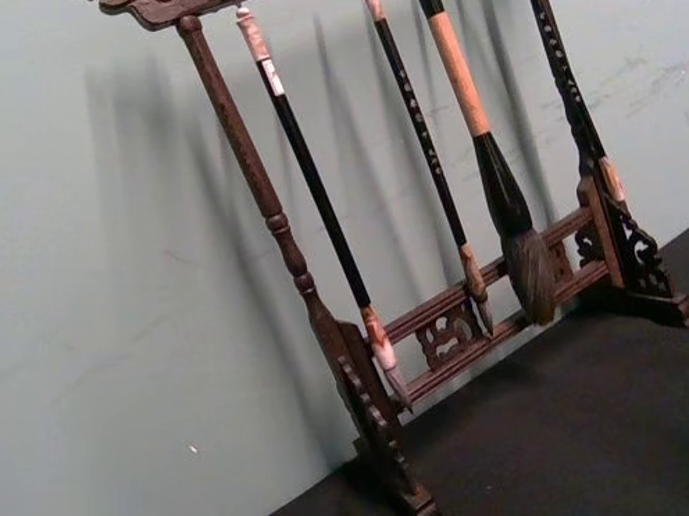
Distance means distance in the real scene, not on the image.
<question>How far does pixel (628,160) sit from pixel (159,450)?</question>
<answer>43.8 cm</answer>
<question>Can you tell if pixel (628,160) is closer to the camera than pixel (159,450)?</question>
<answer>nope</answer>
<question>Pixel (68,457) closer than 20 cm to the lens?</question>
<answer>nope</answer>
